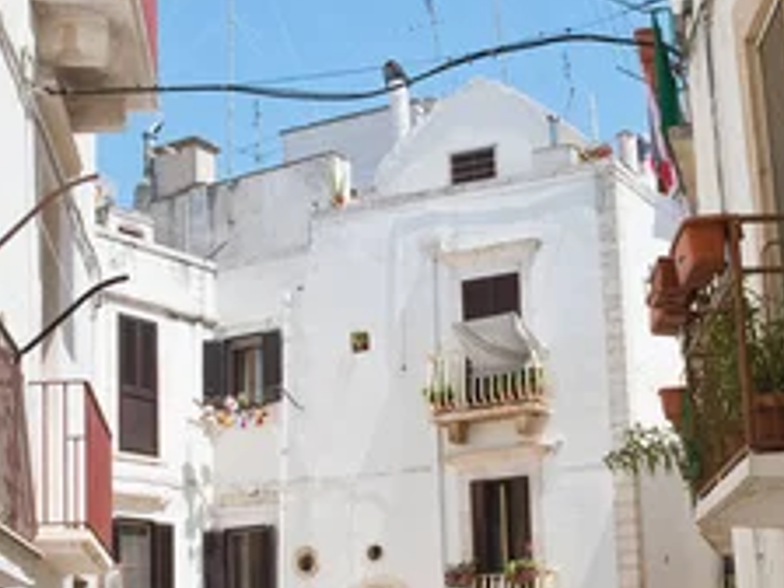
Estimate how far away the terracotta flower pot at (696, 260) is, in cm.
780.1
